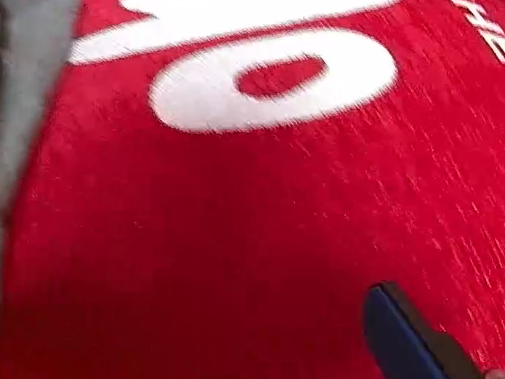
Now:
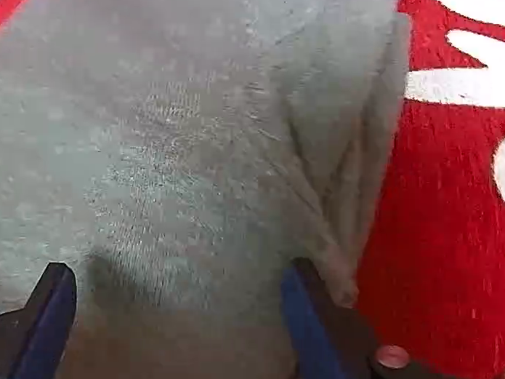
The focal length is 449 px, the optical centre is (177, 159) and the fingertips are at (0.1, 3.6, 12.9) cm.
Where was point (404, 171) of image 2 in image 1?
[63, 124]
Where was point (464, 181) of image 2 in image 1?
[121, 116]
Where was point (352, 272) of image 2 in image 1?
[0, 220]
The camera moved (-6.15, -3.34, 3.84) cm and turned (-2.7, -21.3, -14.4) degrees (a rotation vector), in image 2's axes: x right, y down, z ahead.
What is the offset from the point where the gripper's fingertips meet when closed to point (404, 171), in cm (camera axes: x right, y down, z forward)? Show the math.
Match in image 1: (63, 124)
Lens distortion: too large to triangulate
Depth by eye ≈ 16.6 cm
Right of the camera ≈ 9.2 cm
Down from the camera ≈ 0.5 cm
From the fingertips = (right, down, depth) - fingertips = (9.2, 0.5, 16.6) - (0.1, 3.6, 12.9) = (9.1, -3.1, 3.7) cm
Between the fingers? no
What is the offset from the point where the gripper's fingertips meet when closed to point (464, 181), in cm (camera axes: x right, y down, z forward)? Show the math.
Match in image 1: (121, 116)
Lens distortion: too large to triangulate
Depth by eye ≈ 15.4 cm
Right of the camera ≈ 11.6 cm
Down from the camera ≈ 0.9 cm
From the fingertips = (right, down, depth) - fingertips = (11.6, 0.9, 15.4) - (0.1, 3.6, 12.9) = (11.5, -2.7, 2.5) cm
Between the fingers? no
